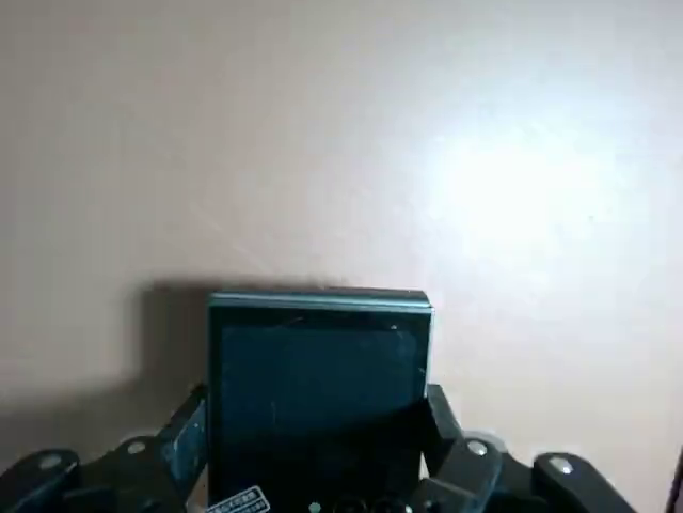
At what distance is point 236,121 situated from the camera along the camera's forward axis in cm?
16.3

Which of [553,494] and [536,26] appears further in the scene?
[536,26]

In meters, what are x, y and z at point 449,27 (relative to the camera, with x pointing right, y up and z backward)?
(0.042, 0.093, -0.162)

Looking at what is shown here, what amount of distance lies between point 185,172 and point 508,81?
0.444 ft

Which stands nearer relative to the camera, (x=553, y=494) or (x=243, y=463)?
(x=553, y=494)

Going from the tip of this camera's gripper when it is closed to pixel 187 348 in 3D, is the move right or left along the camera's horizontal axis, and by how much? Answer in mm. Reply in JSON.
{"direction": "left", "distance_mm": 57}

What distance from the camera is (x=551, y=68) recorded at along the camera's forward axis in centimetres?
16.7

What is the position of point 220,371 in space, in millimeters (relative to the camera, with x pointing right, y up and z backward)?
(-39, -34, -130)

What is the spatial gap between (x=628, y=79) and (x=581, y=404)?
14.3 centimetres

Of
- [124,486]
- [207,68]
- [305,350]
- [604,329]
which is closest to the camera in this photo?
[124,486]

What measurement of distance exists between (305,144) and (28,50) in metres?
0.109

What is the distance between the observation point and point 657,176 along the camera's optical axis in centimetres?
17.7

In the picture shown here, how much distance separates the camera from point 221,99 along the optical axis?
16.1 centimetres

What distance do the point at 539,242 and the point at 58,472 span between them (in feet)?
0.594

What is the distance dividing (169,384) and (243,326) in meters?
0.071

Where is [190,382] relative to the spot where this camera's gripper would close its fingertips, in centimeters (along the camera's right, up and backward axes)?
(-5.7, 0.0, -2.0)

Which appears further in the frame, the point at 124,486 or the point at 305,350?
the point at 305,350

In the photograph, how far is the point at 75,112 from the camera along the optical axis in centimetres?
15.9

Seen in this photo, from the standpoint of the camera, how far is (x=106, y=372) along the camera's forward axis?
17.4 cm

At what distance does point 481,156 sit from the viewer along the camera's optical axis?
0.171 m

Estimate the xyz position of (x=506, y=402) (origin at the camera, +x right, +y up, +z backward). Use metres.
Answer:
(0.074, -0.064, -0.187)

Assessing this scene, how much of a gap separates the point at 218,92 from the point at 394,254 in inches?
3.77

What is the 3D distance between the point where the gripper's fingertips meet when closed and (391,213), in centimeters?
7.8

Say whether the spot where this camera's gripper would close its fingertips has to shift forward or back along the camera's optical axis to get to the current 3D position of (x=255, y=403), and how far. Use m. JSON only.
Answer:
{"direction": "back", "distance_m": 0.024}

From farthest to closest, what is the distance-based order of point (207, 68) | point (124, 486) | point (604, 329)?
point (604, 329) > point (207, 68) > point (124, 486)

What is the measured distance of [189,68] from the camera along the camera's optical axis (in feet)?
0.521

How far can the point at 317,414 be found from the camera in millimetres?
133
